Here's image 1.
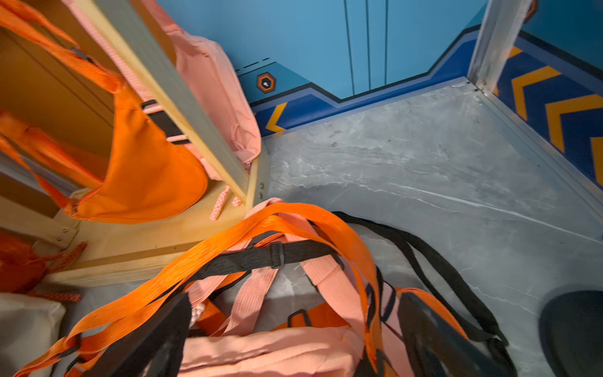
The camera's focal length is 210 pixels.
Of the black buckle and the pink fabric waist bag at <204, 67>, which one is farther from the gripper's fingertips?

pink fabric waist bag

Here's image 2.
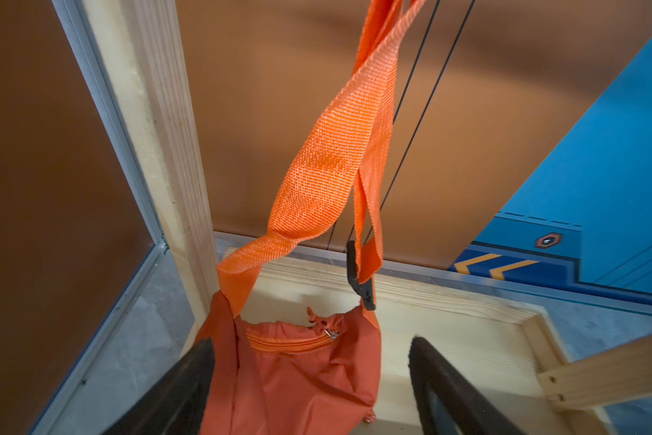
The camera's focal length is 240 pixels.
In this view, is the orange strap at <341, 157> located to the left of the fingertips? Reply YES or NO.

NO

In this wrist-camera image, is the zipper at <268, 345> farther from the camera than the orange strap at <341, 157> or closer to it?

farther

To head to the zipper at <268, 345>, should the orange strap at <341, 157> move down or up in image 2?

down

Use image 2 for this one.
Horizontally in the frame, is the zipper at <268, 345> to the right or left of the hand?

left

